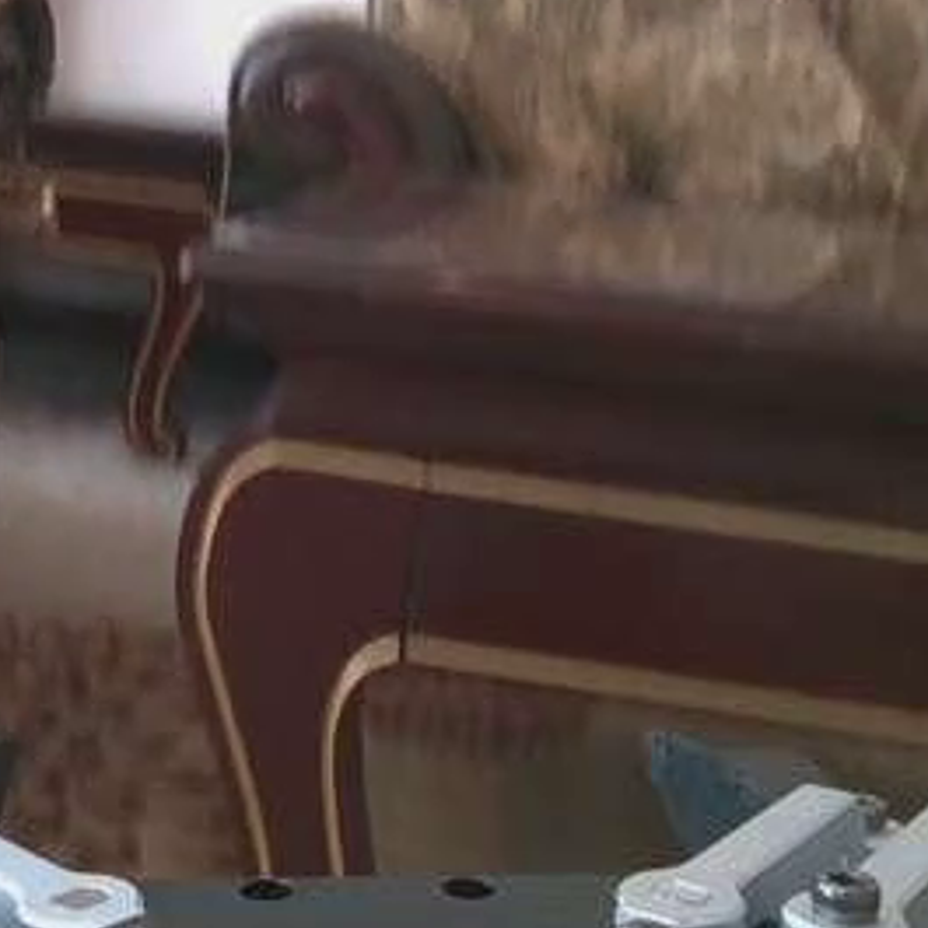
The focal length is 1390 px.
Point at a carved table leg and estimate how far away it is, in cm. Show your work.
Position in the image: (302, 530)
Edge pixels: (191, 646), (382, 668)
Span in pixels = √((382 - 191)² + (668 - 646)²) = 192 px
Real span ≈ 10.2 cm
Distance = focal length · real span / span in pixels = 1390 · 10.2 / 192 = 73.8 cm
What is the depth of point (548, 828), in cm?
117.9
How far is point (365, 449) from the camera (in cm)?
69.0
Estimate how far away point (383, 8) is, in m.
2.351
